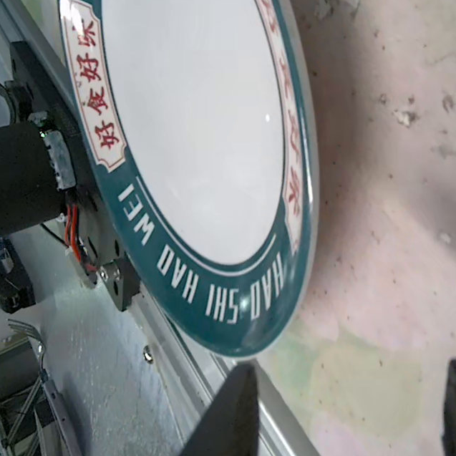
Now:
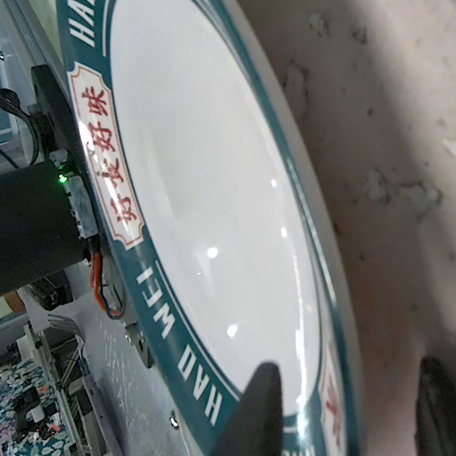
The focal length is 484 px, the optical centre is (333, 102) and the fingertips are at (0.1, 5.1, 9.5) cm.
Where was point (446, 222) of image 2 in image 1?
[371, 8]
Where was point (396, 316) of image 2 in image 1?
[343, 109]
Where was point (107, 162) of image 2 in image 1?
[92, 91]
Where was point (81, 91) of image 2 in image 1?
[72, 25]
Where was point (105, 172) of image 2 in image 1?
[90, 102]
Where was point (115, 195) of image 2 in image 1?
[99, 122]
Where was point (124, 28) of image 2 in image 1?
out of view
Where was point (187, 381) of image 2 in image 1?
[165, 276]
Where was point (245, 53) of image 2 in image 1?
out of view
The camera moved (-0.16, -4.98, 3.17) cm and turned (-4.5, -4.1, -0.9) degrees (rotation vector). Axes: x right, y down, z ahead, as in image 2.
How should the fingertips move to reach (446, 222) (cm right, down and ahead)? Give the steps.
Same point in image 1: (371, 8)
Lens distortion: small
With the camera's turn undone = (371, 8) rotated by (4.5, 4.1, 0.9) degrees = (409, -32)
Parallax in y = -32 - 222 = -254 px
Pixels from centre = -32 - 102 = -134 px
Depth = (focal length * move down - pixels from centre * move ahead) / parallax = (484 * (-4.98) - (-134) * 3.17) / (-254) = (-2410.32 - (-424.78)) / (-254) = -1985.54 / (-254) = 7.8 cm
Right of the camera = (x - centre x) * depth / focal length = (446 - 333) * 7.8 / 484 = 1.8 cm
Down from the camera = (y - centre y) * depth / focal length = (222 - 102) * 7.8 / 484 = 1.9 cm
Offset = (right, down, depth) - fingertips = (1.8, 1.9, 7.8) - (0.1, 5.1, 9.5) = (1.7, -3.2, -1.7) cm
Between the fingers? no
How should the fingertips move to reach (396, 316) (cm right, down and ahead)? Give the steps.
Same point in image 1: (343, 109)
Lens distortion: small
With the camera's turn undone = (343, 109) rotated by (4.5, 4.1, 0.9) degrees = (378, 71)
Parallax in y = 71 - 316 = -245 px
Pixels from centre = 71 - 102 = -31 px
Depth = (focal length * move down - pixels from centre * move ahead) / parallax = (484 * (-4.98) - (-31) * 3.17) / (-245) = (-2410.32 - (-98.27)) / (-245) = -2312.05 / (-245) = 9.4 cm
Right of the camera ~ 1.2 cm
Down from the camera ~ 3.9 cm
Offset = (right, down, depth) - fingertips = (1.2, 3.9, 9.4) - (0.1, 5.1, 9.5) = (1.1, -1.2, -0.1) cm
Between the fingers? maybe
